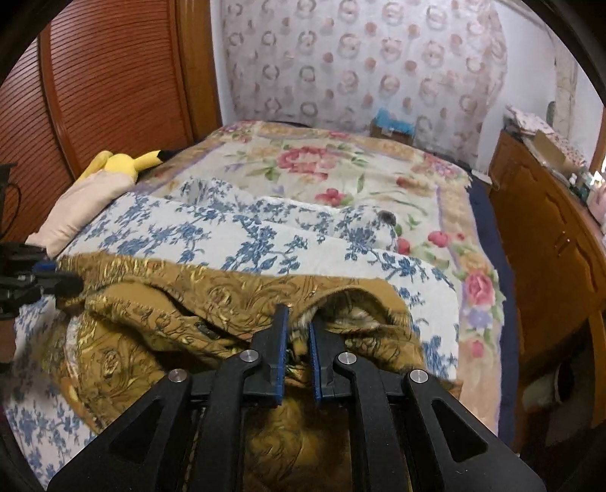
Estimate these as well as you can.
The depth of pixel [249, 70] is 153.7 centimetres.
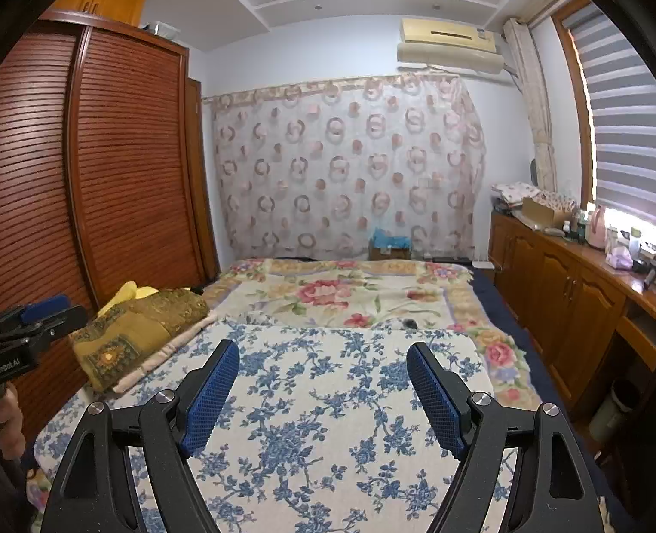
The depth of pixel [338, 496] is 19.0 centimetres.
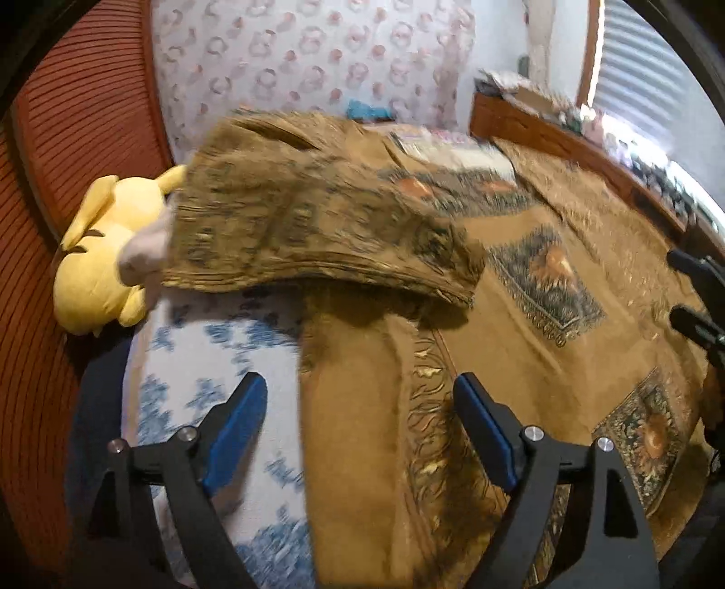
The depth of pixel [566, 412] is 10.3 centimetres.
